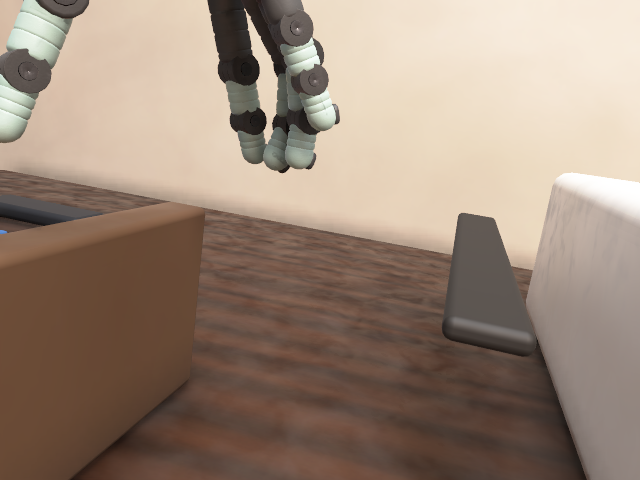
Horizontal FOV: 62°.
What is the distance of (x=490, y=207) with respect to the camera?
0.957 meters

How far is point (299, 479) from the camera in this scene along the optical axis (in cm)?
30.1

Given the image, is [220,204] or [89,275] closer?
[89,275]

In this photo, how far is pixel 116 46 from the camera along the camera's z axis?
1.098 m

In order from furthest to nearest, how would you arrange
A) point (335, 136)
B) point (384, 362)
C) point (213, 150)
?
point (213, 150)
point (335, 136)
point (384, 362)

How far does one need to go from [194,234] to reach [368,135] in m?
0.691

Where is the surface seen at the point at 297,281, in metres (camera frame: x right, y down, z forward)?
(-0.028, 0.052, 0.669)

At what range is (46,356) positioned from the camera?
237 mm

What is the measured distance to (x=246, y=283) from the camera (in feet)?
2.075

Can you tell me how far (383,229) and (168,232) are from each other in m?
0.728

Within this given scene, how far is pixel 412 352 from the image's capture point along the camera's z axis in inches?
19.65

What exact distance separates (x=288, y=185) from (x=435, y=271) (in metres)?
0.368

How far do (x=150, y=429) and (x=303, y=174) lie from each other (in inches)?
29.75

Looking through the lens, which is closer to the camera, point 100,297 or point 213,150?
point 100,297

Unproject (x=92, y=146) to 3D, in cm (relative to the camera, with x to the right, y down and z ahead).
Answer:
(-49.1, -20.2, 115.3)

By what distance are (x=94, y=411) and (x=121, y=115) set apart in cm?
96.0

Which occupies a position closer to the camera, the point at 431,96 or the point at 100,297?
the point at 100,297

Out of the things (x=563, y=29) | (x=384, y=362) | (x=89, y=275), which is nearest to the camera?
(x=89, y=275)

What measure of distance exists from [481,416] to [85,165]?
3.403 ft

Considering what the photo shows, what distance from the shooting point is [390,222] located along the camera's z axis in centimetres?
100.9

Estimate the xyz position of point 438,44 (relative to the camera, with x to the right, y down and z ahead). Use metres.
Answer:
(0.207, -0.342, 0.933)

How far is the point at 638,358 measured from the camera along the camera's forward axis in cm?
27.4

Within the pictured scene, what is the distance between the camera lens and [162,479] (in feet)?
0.936
